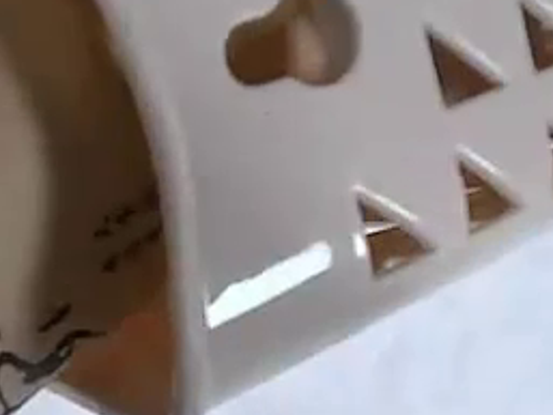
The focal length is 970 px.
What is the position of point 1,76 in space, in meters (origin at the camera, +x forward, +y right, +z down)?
(0.116, -0.033, -0.016)

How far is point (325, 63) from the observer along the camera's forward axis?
0.127 m

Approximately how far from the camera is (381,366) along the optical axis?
0.213 meters

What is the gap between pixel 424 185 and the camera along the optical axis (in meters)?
0.132

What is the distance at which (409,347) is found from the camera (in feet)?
0.711

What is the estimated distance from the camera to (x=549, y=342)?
0.778 feet

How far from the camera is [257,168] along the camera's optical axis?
121 millimetres

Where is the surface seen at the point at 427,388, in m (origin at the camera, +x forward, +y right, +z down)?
(0.219, 0.034, 0.041)

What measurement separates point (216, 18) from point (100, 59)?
0.60 inches

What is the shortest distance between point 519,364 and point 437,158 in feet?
0.378

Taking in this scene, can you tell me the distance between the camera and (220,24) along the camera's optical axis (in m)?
0.119

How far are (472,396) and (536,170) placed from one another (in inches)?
3.88

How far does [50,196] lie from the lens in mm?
118

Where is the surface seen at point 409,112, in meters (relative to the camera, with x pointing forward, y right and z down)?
(0.131, 0.017, -0.012)

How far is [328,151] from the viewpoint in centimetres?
12.5
